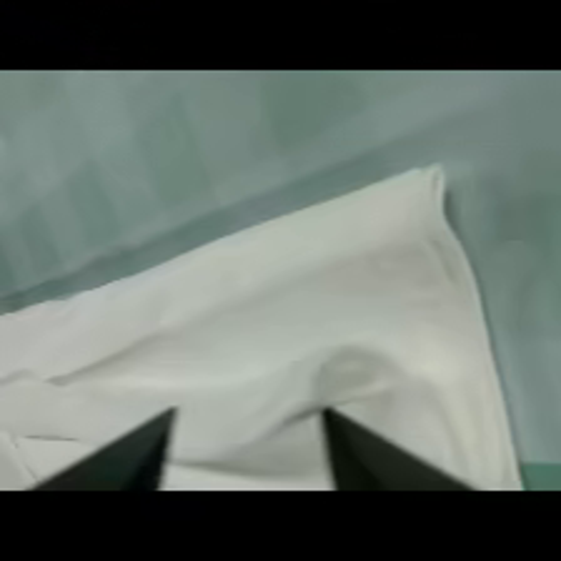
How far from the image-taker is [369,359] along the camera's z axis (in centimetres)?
22.5

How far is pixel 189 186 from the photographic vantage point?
26.5cm

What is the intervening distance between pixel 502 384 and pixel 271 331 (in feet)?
0.336

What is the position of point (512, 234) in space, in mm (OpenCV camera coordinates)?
(80, -23, 171)

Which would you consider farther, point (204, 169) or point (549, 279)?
point (204, 169)

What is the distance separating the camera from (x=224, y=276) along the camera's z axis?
268 millimetres

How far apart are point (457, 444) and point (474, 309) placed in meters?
0.054

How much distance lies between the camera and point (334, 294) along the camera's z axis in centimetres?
22.7

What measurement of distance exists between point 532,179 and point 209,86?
13.3 cm

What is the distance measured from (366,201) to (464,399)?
77 millimetres

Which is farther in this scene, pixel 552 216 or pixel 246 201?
pixel 246 201

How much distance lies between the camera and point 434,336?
0.201 m

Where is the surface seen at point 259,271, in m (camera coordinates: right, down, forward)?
(0.007, -0.017, 0.250)

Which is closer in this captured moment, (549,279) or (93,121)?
(549,279)

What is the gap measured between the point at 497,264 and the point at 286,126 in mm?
91

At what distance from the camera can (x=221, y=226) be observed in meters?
0.259

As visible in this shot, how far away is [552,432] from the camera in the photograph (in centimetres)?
18.3

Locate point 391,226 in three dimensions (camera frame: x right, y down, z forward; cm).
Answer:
(5.1, -2.9, 19.7)

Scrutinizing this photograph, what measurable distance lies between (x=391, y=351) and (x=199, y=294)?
0.106 meters

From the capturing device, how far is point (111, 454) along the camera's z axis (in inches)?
5.99

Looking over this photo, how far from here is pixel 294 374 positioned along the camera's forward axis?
255 millimetres
